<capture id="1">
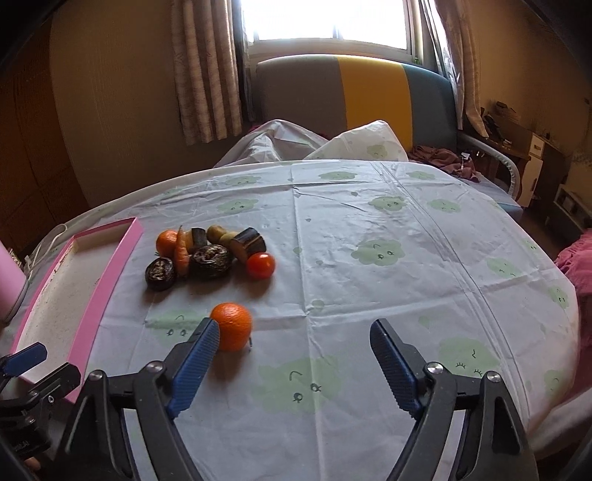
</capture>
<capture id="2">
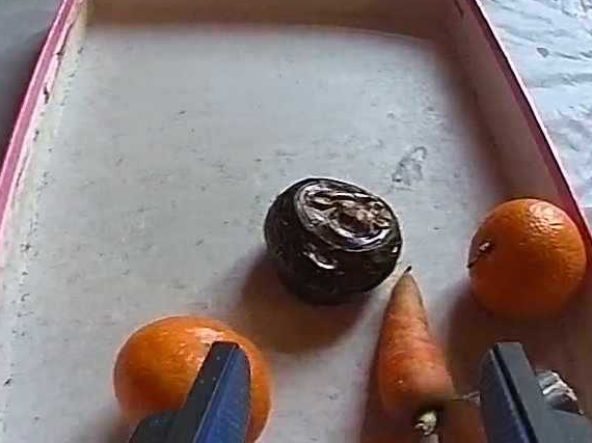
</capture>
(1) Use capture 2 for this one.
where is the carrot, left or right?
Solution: right
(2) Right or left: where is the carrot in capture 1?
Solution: left
